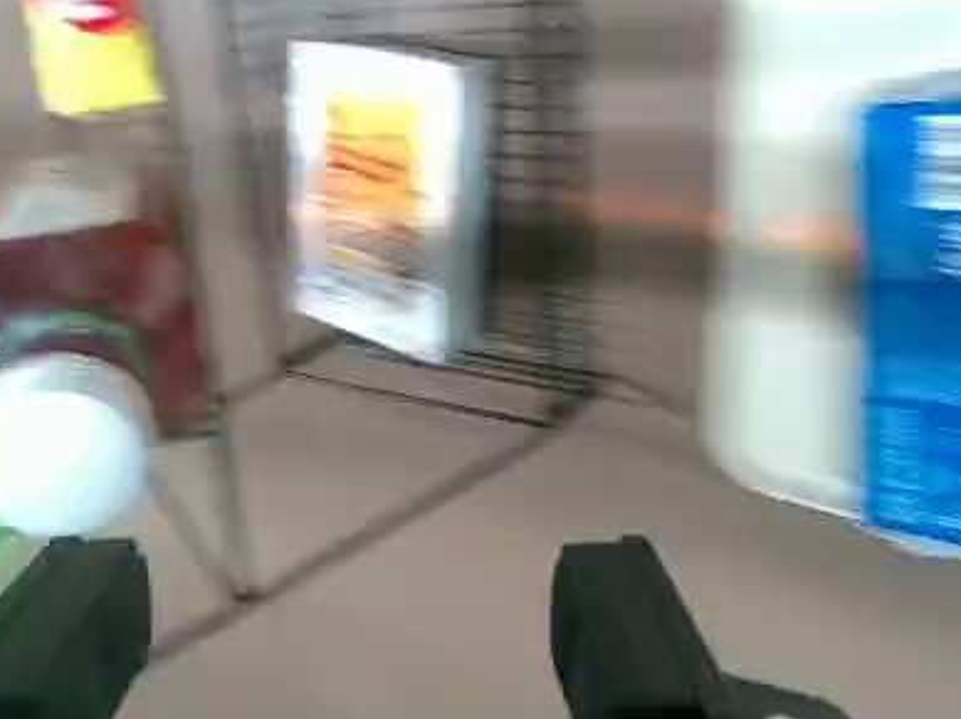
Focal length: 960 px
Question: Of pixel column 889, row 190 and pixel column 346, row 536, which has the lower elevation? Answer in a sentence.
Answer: It's pixel column 346, row 536.

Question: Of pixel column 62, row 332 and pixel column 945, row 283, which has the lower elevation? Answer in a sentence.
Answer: It's pixel column 945, row 283.

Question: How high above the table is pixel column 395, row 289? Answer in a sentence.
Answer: It's 5.0 centimetres up.

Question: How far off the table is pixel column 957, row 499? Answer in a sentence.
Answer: It's 5.6 centimetres up.

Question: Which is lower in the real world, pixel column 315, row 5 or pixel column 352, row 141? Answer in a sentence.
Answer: It's pixel column 315, row 5.

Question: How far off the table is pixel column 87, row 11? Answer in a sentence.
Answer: Its height is 21.4 centimetres.

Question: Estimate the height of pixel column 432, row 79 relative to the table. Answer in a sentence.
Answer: Its height is 4.4 centimetres.

